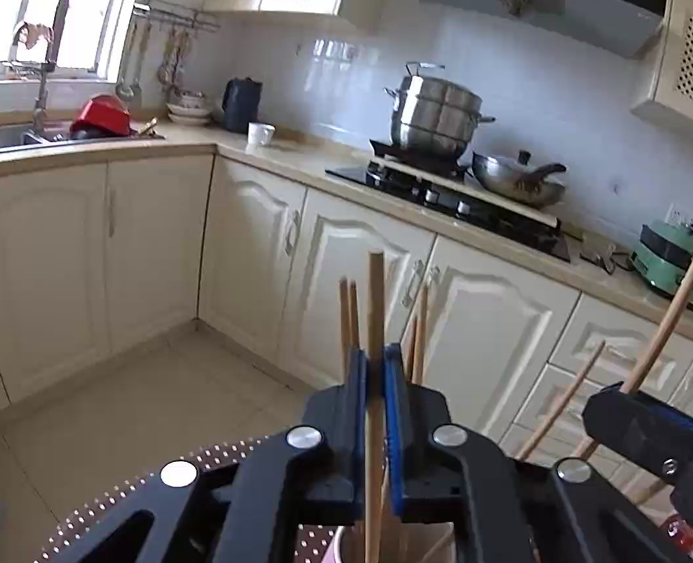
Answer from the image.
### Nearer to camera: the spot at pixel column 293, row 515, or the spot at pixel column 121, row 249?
the spot at pixel column 293, row 515

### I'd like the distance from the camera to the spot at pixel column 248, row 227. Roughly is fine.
around 132 centimetres

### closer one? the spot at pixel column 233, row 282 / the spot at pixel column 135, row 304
the spot at pixel column 135, row 304

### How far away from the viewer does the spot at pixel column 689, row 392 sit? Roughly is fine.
around 79 centimetres

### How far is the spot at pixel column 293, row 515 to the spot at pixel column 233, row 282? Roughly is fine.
around 142 centimetres

